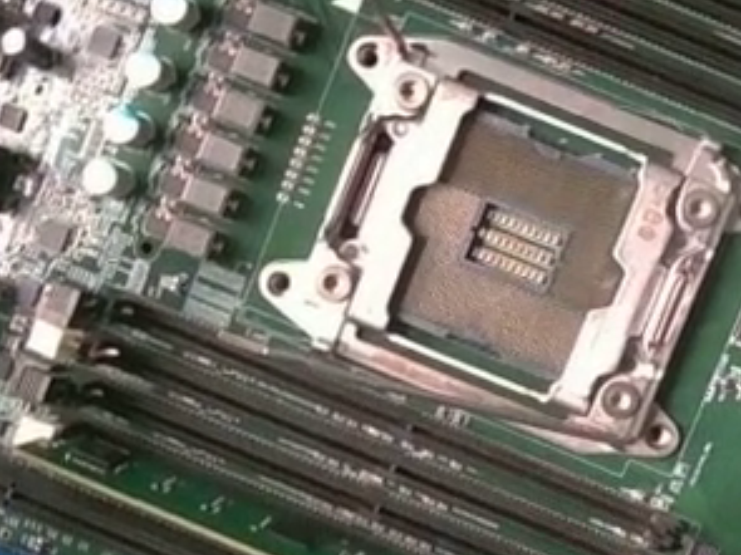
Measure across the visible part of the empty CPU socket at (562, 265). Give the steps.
Real size: about 8.2 cm
Edges: (343, 177), (686, 315)
Apparent size = sqrt((686 - 343)^2 + (315 - 177)^2) = 370 px
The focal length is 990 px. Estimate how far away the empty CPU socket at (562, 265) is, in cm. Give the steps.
Depth = focal length * real size / apparent size = 990 * 8.2 / 370 = 21.9 cm
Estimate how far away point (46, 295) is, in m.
0.215
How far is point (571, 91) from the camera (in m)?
0.223
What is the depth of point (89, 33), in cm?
22.7
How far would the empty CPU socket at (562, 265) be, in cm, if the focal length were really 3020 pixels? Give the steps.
Depth = focal length * real size / apparent size = 3020 * 8.2 / 370 = 66.9 cm
